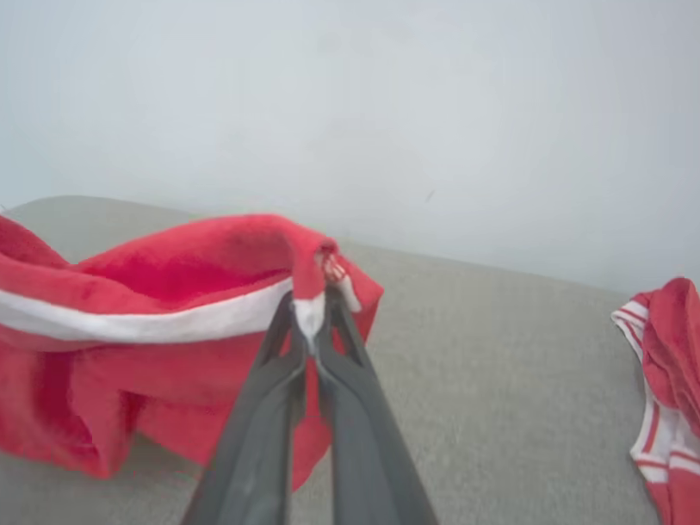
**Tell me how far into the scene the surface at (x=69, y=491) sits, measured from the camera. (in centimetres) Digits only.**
22.1

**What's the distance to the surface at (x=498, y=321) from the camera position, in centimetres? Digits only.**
34.7

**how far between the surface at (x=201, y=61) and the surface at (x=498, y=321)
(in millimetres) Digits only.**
523

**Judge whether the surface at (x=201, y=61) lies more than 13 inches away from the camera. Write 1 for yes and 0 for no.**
1

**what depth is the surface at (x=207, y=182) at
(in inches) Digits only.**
27.0

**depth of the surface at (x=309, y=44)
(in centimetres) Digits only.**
53.3

